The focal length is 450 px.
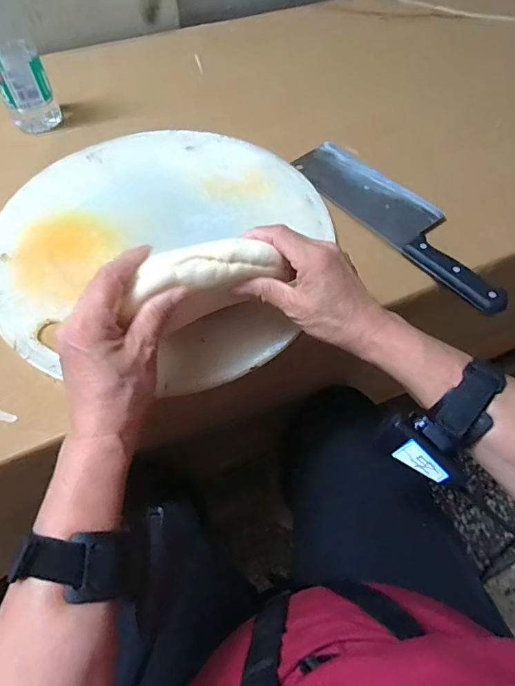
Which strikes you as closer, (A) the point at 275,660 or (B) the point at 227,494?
(A) the point at 275,660

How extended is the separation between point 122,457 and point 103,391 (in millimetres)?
44

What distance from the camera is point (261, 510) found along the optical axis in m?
0.61

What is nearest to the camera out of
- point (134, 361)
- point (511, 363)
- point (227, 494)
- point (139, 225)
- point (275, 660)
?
point (134, 361)

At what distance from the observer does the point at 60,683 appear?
0.24m

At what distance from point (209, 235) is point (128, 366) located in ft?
0.73

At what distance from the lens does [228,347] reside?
1.302 ft

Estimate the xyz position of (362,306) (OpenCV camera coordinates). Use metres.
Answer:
(0.082, -0.029, 0.343)

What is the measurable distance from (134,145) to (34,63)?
13.9cm

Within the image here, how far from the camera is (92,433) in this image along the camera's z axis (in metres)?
0.29

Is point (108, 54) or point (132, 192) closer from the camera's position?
point (132, 192)

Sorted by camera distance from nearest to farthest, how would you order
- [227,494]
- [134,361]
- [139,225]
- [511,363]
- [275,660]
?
[134,361] → [275,660] → [139,225] → [227,494] → [511,363]

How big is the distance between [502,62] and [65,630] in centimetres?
92.7

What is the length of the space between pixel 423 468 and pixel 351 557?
307 mm

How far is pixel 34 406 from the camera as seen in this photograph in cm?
37.8

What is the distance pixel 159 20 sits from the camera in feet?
2.32

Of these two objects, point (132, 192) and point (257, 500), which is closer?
point (132, 192)

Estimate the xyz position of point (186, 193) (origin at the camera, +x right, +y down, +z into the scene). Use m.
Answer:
(-0.079, -0.168, 0.497)

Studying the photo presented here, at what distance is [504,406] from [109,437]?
0.27 metres

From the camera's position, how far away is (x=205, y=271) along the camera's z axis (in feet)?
1.06

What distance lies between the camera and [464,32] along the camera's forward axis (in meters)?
0.70

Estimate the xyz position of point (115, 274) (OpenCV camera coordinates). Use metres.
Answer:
(-0.094, -0.046, 0.299)

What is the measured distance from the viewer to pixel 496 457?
308 millimetres
